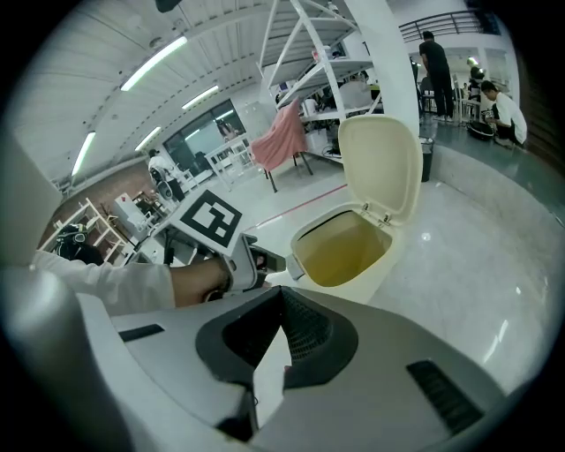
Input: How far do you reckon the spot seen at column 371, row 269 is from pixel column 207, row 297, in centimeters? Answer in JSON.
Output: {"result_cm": 27.0}
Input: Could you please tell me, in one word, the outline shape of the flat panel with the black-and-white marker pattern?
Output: Square
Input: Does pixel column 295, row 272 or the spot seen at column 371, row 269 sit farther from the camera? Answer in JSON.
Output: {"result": "pixel column 295, row 272"}
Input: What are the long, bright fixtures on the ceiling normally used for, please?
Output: They are normally used to light up the room.
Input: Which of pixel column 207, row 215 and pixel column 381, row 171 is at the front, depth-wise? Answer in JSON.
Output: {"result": "pixel column 207, row 215"}
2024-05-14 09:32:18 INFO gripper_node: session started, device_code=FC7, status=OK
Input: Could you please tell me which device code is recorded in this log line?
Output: The device code recorded in the log line is FC7.
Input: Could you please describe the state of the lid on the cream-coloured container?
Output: The lid is open and standing upright.
